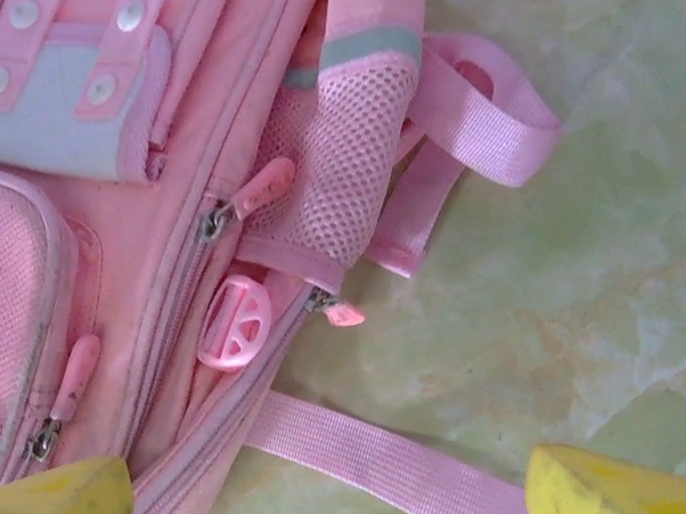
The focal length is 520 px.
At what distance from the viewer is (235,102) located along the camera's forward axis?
0.192m

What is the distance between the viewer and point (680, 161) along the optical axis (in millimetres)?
209

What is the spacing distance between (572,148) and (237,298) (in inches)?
5.97

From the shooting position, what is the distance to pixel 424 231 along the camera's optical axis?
22.8 cm

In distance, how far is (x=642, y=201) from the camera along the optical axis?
8.21 inches

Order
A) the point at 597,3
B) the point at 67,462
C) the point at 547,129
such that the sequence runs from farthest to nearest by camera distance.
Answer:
the point at 597,3
the point at 547,129
the point at 67,462

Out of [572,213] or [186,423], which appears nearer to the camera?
[186,423]

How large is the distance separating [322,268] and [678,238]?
13.7cm

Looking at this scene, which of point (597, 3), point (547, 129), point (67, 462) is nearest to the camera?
point (67, 462)

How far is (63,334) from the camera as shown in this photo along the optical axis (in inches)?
6.86

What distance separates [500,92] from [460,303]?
0.086 m

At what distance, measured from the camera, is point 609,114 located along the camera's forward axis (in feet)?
0.725

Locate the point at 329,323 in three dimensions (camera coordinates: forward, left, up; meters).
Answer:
(0.232, 0.007, -0.030)

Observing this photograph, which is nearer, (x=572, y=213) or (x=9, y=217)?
(x=9, y=217)

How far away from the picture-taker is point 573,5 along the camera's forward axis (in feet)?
0.780

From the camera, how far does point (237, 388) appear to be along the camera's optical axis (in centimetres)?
18.7

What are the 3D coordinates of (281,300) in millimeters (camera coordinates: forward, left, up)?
(186, 22, -16)

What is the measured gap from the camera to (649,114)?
8.53 inches

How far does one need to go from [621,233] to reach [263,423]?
166 millimetres

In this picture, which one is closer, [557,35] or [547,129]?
[547,129]

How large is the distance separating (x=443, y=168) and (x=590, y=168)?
59 millimetres

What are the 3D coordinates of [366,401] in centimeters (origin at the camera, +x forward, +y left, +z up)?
(21.9, -1.0, -6.2)

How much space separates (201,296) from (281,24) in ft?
0.360
